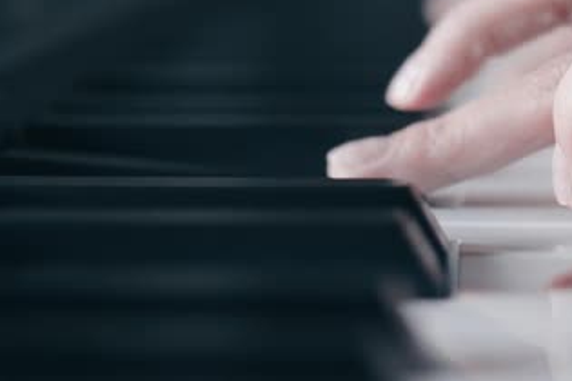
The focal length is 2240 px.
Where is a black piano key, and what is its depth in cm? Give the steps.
Pixel: (213, 138)
Endpoints: (13, 138), (405, 124)
Apparent size = sqrt((405 - 13)^2 + (138 - 124)^2) = 392 px
Actual size ≈ 8.5 cm
Distance = focal length * actual size / apparent size = 2240 * 8.5 / 392 = 48.6 cm
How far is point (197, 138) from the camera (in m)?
0.485
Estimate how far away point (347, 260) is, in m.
0.361
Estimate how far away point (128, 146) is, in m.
0.476
